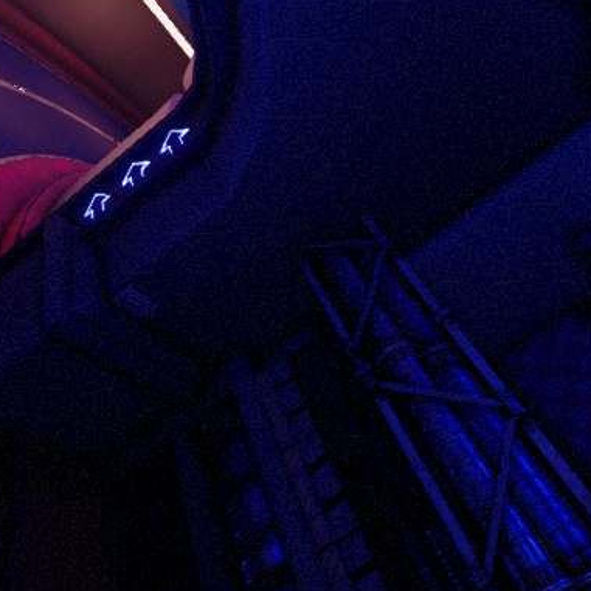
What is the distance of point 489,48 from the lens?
1125cm

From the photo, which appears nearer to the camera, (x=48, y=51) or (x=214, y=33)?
(x=214, y=33)

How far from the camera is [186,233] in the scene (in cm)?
1177

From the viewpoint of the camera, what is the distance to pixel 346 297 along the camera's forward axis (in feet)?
37.4

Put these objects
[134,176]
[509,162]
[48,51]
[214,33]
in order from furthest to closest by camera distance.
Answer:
1. [48,51]
2. [134,176]
3. [509,162]
4. [214,33]

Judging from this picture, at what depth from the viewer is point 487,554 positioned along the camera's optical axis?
6658 millimetres

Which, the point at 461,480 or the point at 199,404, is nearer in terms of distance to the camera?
the point at 461,480

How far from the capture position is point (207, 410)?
45.1 ft

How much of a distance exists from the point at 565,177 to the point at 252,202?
816 centimetres

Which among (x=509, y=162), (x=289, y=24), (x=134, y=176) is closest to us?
(x=289, y=24)

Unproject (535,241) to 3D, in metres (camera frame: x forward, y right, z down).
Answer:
(13.04, 6.54, -1.42)

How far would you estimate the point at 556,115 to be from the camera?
1285 centimetres

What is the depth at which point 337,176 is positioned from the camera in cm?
1203

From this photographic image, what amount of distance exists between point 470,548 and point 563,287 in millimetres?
8688

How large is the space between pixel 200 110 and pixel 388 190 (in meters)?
5.62

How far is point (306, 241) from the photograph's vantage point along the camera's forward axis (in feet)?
42.3

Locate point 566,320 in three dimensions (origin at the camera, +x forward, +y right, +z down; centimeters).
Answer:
(1296, 752, 71)

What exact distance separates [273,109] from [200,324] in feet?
18.8

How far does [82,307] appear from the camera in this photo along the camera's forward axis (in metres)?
11.8

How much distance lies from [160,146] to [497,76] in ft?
29.4

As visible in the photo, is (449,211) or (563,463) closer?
(563,463)

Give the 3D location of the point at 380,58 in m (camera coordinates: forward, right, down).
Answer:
(10.70, 1.83, -4.76)

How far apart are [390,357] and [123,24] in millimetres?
41562
